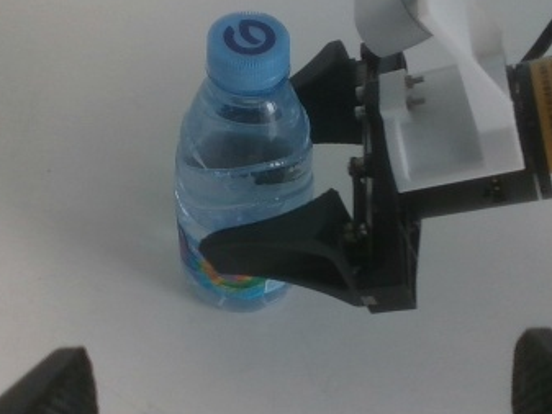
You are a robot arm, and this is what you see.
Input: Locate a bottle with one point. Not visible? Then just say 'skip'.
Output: [244, 153]
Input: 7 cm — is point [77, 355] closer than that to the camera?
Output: nope
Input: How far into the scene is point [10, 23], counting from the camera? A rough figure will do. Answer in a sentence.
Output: Point [10, 23] sits about 51 cm away.
